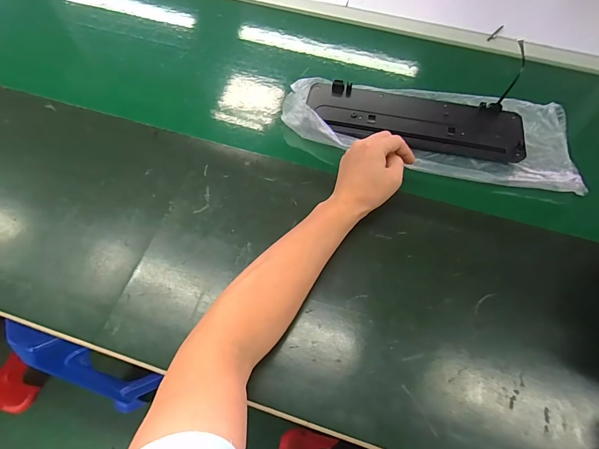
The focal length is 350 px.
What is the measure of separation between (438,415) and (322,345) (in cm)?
15.1

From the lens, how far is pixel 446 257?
0.491 m

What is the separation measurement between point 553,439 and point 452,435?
0.371 feet

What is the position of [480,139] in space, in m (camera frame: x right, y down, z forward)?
(0.297, -0.138, 0.577)

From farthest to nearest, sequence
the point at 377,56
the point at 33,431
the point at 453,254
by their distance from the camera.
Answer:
the point at 33,431 > the point at 377,56 > the point at 453,254

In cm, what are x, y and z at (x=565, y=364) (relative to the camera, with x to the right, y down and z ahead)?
(32.4, 17.1, 42.9)

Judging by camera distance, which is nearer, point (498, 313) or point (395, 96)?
point (498, 313)

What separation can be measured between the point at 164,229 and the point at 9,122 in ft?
1.122

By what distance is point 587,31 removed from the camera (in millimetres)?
1012

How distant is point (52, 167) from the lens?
0.542 meters

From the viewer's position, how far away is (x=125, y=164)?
54.8cm

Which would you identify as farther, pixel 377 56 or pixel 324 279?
pixel 377 56

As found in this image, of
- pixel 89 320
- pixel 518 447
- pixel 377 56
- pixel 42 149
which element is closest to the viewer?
pixel 518 447

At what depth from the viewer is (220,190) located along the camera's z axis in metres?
0.535

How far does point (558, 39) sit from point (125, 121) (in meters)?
1.296

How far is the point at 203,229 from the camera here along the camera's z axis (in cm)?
50.5

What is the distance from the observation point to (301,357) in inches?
16.84

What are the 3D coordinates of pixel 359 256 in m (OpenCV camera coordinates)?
(0.082, 0.044, 0.485)

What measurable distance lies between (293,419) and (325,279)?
0.171 m

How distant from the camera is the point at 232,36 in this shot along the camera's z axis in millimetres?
715

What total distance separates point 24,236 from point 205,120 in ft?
1.055

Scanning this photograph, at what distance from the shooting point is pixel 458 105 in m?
0.614

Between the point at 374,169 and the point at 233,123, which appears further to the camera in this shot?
the point at 233,123
